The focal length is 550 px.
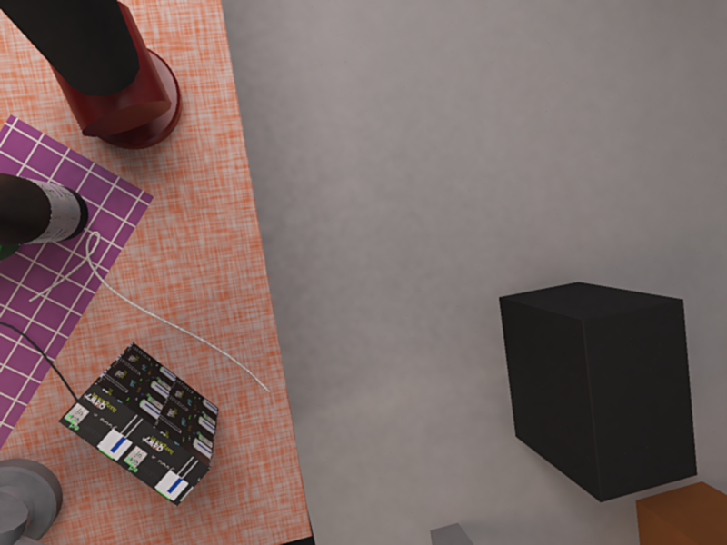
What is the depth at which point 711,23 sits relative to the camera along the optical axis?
2.02m

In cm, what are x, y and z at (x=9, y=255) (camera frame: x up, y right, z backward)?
(2.2, -46.9, -72.4)

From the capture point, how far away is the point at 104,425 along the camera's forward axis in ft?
1.93

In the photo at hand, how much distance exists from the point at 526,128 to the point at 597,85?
0.31 meters

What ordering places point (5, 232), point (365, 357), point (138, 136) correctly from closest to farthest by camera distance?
point (5, 232)
point (138, 136)
point (365, 357)

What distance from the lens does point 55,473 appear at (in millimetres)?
779

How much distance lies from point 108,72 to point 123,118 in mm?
113

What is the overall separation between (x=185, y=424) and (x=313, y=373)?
114.4cm

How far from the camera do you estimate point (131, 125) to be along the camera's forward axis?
663mm

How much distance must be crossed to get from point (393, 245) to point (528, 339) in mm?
530

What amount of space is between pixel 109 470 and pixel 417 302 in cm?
121.6

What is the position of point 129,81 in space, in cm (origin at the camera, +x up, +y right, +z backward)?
(20.2, -24.7, -57.6)

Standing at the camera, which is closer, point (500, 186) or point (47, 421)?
point (47, 421)

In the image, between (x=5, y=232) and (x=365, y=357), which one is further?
(x=365, y=357)

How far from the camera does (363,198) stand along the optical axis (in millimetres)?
1792

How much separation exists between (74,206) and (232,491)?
0.47 metres

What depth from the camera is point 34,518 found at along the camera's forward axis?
74.5cm

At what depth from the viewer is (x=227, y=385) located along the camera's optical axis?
0.82 m

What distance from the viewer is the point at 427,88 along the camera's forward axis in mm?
1807

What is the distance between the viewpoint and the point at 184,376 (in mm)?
806

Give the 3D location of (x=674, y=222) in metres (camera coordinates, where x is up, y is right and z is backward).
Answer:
(0.186, 1.169, -2.053)

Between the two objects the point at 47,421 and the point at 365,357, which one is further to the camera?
the point at 365,357

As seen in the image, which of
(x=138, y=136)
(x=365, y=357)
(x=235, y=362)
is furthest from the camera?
(x=365, y=357)
